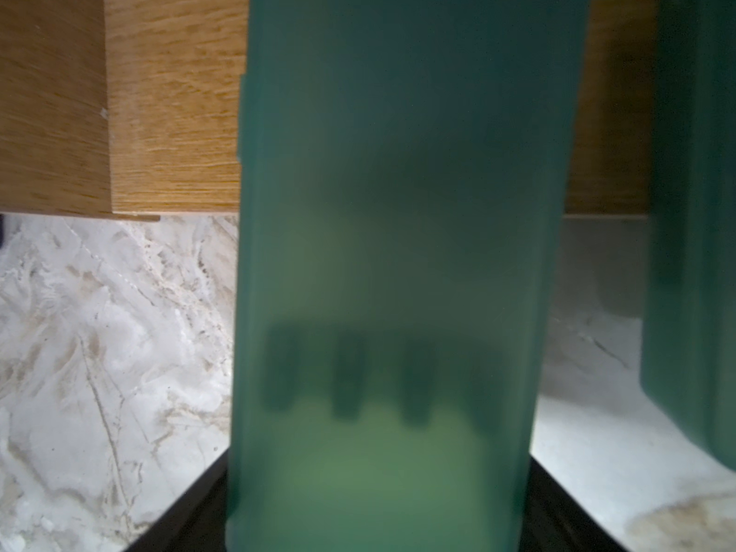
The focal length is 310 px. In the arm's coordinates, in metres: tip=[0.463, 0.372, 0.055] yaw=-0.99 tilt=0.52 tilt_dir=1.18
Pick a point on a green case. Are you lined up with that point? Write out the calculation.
Green case: pixel (734, 372)
Spot straight below the gripper: (403, 402)
Error right in the picture ~ 0.080 m
Error up in the picture ~ 0.032 m
Picture right, in the arm's axes = (cos(yaw), sin(yaw)) = (cos(-0.99), sin(-0.99)) = (0.549, -0.836)
Picture up, in the arm's axes = (-sin(yaw), cos(yaw)) = (0.836, 0.549)
Move = error right * picture right + error up * picture up = 0.080 * (0.549, -0.836) + 0.032 * (0.836, 0.549) = (0.071, -0.049) m
New position = tip + move = (0.463, 0.372) + (0.071, -0.049) = (0.534, 0.323) m
Distance to move = sqrt(0.071**2 + (-0.049)**2) = 0.086 m
Lined up (within 0.02 m)? 0.086 >= 0.02, so no
